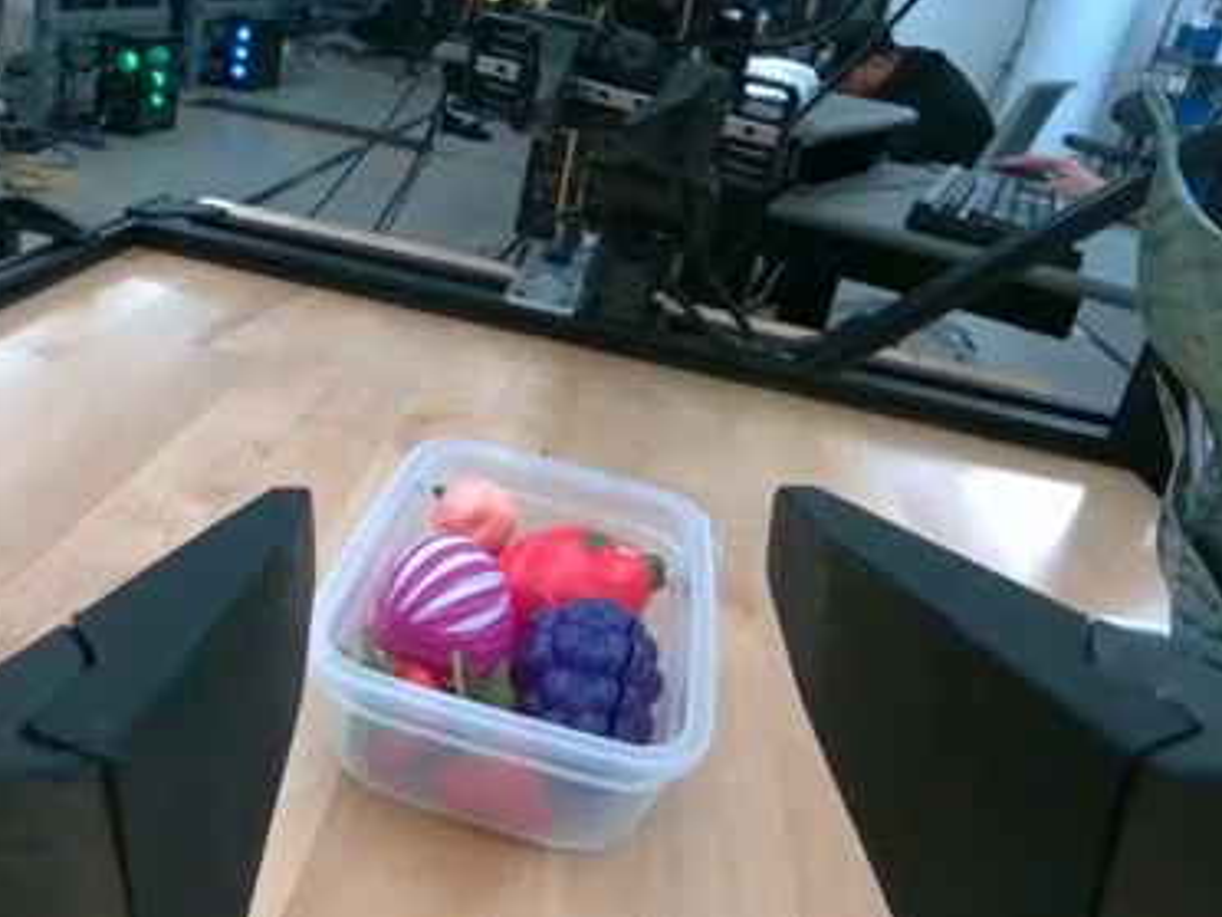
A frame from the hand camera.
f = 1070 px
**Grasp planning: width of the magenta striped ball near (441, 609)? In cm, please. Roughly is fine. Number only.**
4

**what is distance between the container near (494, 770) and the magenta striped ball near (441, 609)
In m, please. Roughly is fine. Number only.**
0.06

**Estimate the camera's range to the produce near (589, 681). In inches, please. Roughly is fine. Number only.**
13

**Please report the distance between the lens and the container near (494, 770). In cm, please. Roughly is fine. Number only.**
30

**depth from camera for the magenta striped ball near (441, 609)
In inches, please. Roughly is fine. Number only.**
14

